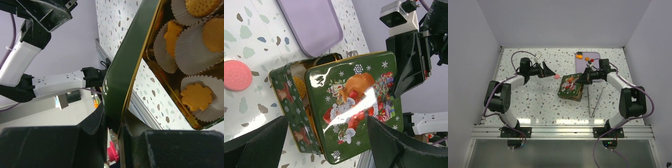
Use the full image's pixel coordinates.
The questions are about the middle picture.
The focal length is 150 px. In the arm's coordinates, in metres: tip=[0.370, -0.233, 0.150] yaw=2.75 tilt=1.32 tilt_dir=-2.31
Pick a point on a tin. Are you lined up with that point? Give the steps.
Tin: at (288, 111)
Spot straight below the gripper: (255, 125)
Gap right in the picture: about 0.046 m
Gap up in the picture: about 0.027 m
Picture right, in the arm's axes = (cos(yaw), sin(yaw)) = (cos(2.75), sin(2.75)) = (-0.924, 0.382)
Picture up, in the arm's axes = (-sin(yaw), cos(yaw)) = (-0.382, -0.924)
Move = gap right * picture right + gap up * picture up = 0.046 * (-0.924, 0.382) + 0.027 * (-0.382, -0.924) = (-0.053, -0.007) m
Goal = tip + move = (0.370, -0.233) + (-0.053, -0.007) = (0.317, -0.240) m
Distance to move = sqrt((-0.053)^2 + (-0.007)^2) = 0.053 m
Lined up (within 0.02 m)? 0.053 >= 0.02, so no
